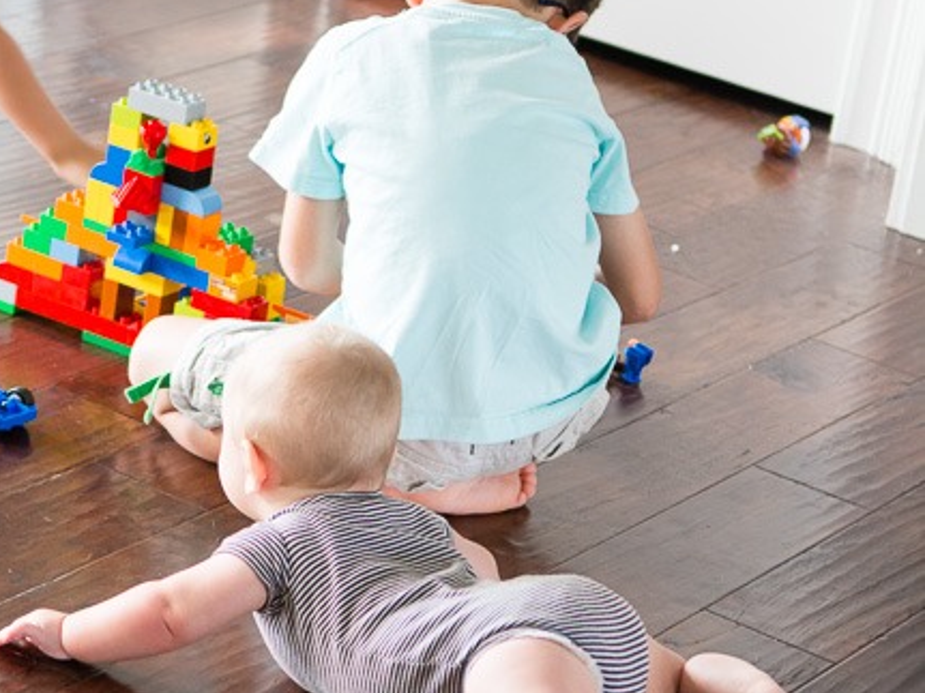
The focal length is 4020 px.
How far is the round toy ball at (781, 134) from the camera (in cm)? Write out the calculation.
Endpoints: (757, 137), (811, 137)
True size ≈ 6.2 cm
Size in the image = 811 − 757 = 54 px
Depth = focal length × true size ÷ size in the image = 4020 × 6.2 ÷ 54 = 461.6 cm
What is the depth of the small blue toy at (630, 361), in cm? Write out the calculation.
Endpoints: (642, 342), (620, 385)
True size ≈ 4.7 cm
Size in the image = √((642 − 620)² + (385 − 342)²) = 48 px
Depth = focal length × true size ÷ size in the image = 4020 × 4.7 ÷ 48 = 393.6 cm
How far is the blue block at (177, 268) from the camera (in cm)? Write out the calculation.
Endpoints: (149, 254), (208, 282)
True size ≈ 6.0 cm
Size in the image = √((208 − 149)² + (282 − 254)²) = 65 px
Depth = focal length × true size ÷ size in the image = 4020 × 6.0 ÷ 65 = 371.1 cm
